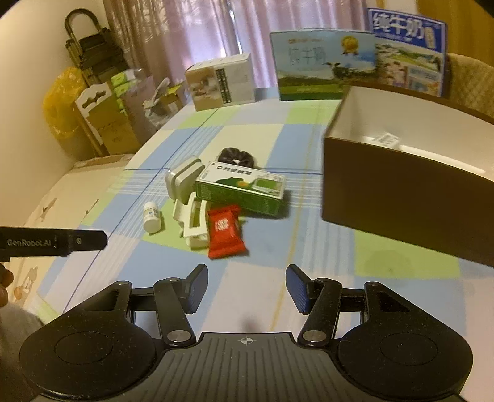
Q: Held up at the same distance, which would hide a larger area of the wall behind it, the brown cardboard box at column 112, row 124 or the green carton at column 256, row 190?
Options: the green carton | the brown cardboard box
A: the brown cardboard box
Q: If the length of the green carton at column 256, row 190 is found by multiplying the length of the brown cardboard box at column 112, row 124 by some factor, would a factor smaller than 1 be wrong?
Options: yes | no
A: no
